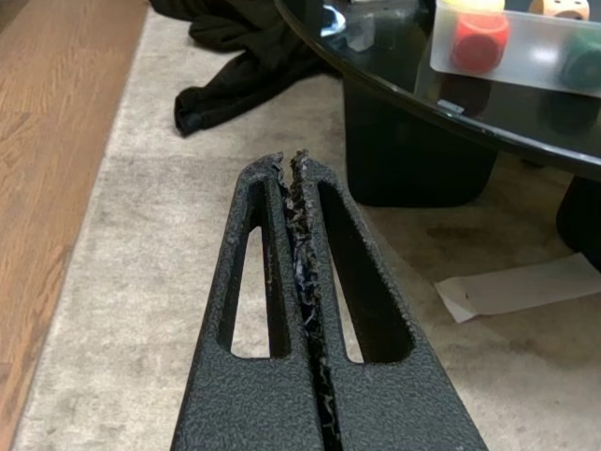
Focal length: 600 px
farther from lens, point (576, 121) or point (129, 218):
point (129, 218)
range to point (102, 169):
1138 millimetres
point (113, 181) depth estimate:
1117 millimetres
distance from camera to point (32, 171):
1124 millimetres
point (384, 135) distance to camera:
1005 millimetres
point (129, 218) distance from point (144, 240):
63 millimetres
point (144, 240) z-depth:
1016 millimetres
